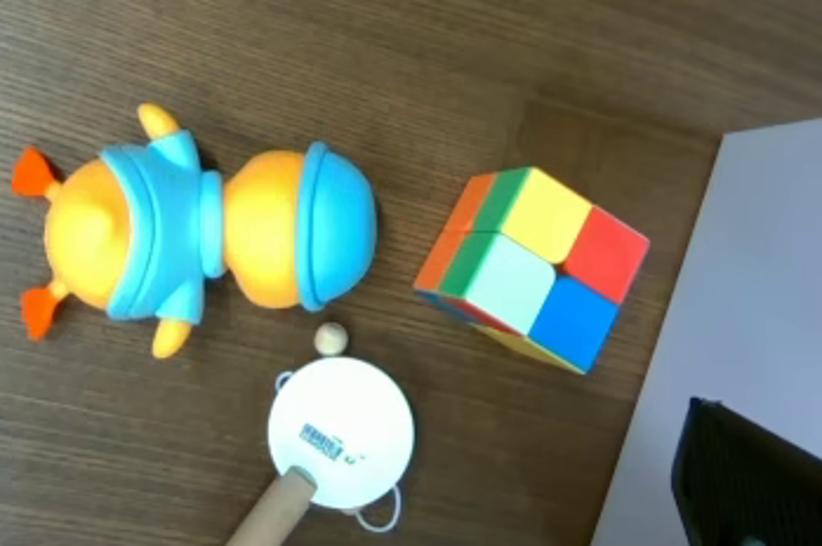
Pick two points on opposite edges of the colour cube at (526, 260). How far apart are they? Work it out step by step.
Actual size: about 6.6 cm
Endpoints: (450, 217), (618, 312)
Size in the image = sqrt((618 - 450)^2 + (312 - 217)^2) = 193 px
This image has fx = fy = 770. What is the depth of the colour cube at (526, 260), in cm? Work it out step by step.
Depth = focal length * actual size / size in the image = 770 * 6.6 / 193 = 26.3 cm
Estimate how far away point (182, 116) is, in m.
0.275
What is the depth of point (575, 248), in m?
0.246
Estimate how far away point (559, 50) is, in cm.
30.7
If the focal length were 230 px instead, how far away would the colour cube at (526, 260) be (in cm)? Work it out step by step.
Depth = focal length * actual size / size in the image = 230 * 6.6 / 193 = 7.9 cm
